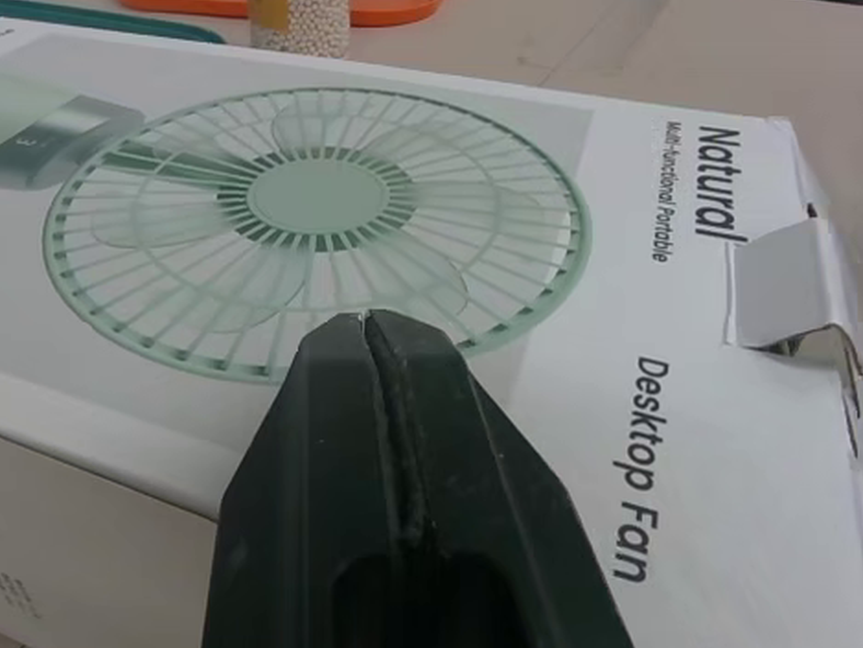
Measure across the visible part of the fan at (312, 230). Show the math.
True size ≈ 11.0 cm
Edges: (49, 269), (577, 192)
Size in the image = √((577 - 49)² + (269 - 192)²) = 534 px
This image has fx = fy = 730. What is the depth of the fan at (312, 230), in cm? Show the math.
Depth = focal length × true size / size in the image = 730 × 11.0 / 534 = 15.0 cm
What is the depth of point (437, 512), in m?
0.061
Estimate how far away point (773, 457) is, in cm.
10.3
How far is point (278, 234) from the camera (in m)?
0.143
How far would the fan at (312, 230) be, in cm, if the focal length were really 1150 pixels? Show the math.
Depth = focal length × true size / size in the image = 1150 × 11.0 / 534 = 23.7 cm
